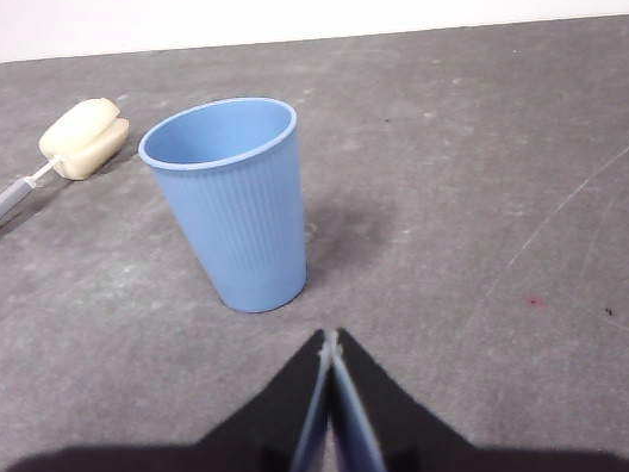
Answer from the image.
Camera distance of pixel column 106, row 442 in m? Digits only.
0.264

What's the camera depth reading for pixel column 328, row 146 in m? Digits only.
0.486

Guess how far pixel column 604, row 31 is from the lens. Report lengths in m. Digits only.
0.587

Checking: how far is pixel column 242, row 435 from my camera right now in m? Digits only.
0.075

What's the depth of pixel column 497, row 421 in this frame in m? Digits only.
0.235

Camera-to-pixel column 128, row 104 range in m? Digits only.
0.665

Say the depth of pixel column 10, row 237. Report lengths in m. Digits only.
0.443

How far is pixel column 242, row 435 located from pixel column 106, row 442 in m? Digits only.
0.222

